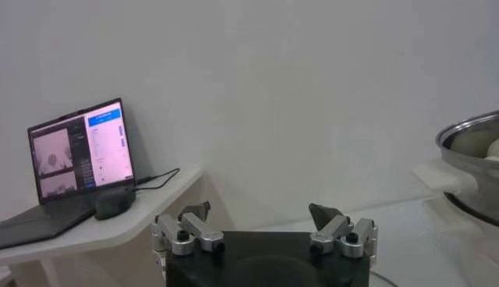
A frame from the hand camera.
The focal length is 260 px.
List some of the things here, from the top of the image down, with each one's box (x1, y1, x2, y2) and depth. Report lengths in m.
black laptop: [0, 98, 134, 249]; 0.748 m
silver metal pot: [436, 111, 499, 221]; 0.383 m
black computer mouse: [94, 188, 136, 220]; 0.492 m

